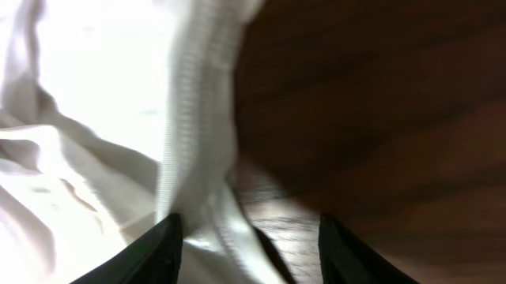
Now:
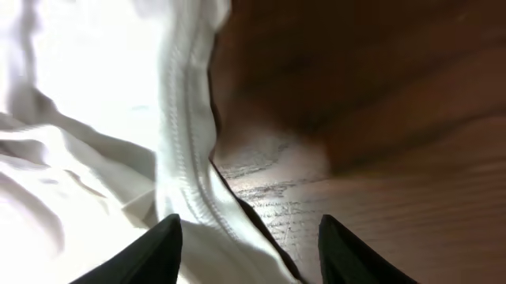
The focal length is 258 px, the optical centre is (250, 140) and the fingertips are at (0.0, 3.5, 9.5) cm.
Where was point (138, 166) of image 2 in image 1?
[142, 179]
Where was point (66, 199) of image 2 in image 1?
[58, 213]
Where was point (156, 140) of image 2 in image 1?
[161, 153]
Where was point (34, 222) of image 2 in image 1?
[21, 234]
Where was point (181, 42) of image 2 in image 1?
[198, 35]
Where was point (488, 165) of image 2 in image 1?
out of view
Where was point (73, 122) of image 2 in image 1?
[74, 124]
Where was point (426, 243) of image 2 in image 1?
out of view
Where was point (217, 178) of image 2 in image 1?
[231, 201]
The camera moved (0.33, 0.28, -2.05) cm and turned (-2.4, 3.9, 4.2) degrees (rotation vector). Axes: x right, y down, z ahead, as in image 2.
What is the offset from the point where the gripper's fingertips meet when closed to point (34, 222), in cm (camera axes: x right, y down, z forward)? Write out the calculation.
Match in image 1: (21, 234)
Lens distortion: small
Without the rotation = (21, 234) rotated by (2.4, -3.9, -4.2) degrees = (-1, 245)
Shift in x = -1 - 34 = -35 px
Pixels from centre = -1 - 250 = -251 px
Depth = (focal length * move right - pixels from centre * move ahead) / shift = (258 * 0.33 - (-251) * (-2.05)) / (-35) = (85.14 - 514.55) / (-35) = -429.41 / (-35) = 12.3 cm
Right of the camera: about -10.5 cm
Down from the camera: about 3.9 cm
From the fingertips = (right, down, depth) - fingertips = (-10.5, 3.9, 12.3) - (0.0, 3.5, 9.5) = (-10.5, 0.4, 2.8) cm
Between the fingers? no
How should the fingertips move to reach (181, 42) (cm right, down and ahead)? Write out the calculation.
Match in image 1: (198, 35)
Lens distortion: small
Without the rotation = (198, 35) rotated by (2.4, -3.9, -4.2) degrees = (170, 25)
Shift in y = 25 - 42 = -17 px
Pixels from centre = 25 - 140 = -115 px
Depth = (focal length * move down - pixels from centre * move ahead) / shift = (258 * 0.28 - (-115) * (-2.05)) / (-17) = (72.24 - 235.75) / (-17) = -163.51 / (-17) = 9.6 cm
Right of the camera = (x - centre x) * depth / focal length = (181 - 250) * 9.6 / 258 = -2.6 cm
Down from the camera = (y - centre y) * depth / focal length = (42 - 140) * 9.6 / 258 = -3.6 cm
From the fingertips = (right, down, depth) - fingertips = (-2.6, -3.6, 9.6) - (0.0, 3.5, 9.5) = (-2.6, -7.1, 0.1) cm
Between the fingers? no
